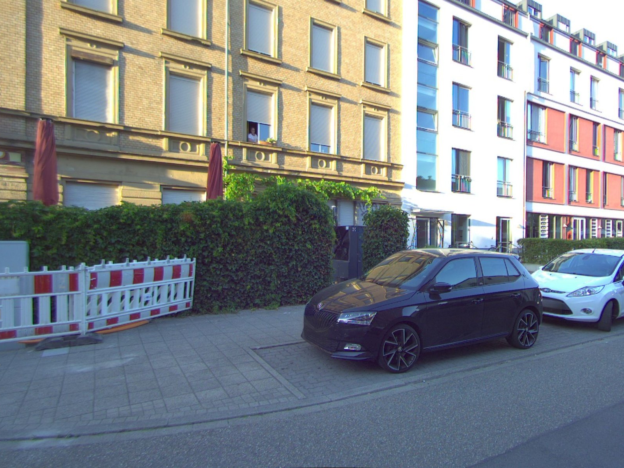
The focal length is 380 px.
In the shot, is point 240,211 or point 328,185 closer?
point 240,211

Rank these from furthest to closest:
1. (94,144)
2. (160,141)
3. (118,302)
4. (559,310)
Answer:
(160,141) → (94,144) → (559,310) → (118,302)

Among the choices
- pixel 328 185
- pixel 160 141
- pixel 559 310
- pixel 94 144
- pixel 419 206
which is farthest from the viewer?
pixel 419 206

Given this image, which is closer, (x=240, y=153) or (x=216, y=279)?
(x=216, y=279)

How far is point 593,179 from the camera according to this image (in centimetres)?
2839

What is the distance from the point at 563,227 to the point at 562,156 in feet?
16.0

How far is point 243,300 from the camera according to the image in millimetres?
8341

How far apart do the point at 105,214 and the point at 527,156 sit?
25222mm

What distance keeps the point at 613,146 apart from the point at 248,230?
3467cm

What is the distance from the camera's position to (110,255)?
719cm

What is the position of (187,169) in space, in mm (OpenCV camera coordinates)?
(-4613, -2296, 14592)

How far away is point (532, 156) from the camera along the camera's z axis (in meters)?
24.7

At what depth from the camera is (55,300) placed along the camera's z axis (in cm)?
571

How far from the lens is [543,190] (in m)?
25.7

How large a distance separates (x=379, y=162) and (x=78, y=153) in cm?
1239

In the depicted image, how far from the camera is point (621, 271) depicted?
23.8ft

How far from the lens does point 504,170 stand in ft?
76.4

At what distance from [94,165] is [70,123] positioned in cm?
140

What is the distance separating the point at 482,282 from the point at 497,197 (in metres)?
19.7

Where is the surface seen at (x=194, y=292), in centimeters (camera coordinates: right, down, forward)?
(-234, 113, 784)

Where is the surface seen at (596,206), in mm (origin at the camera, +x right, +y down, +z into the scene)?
(22131, -2030, 28589)

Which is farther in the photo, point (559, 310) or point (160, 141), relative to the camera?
point (160, 141)

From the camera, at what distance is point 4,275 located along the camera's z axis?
215 inches
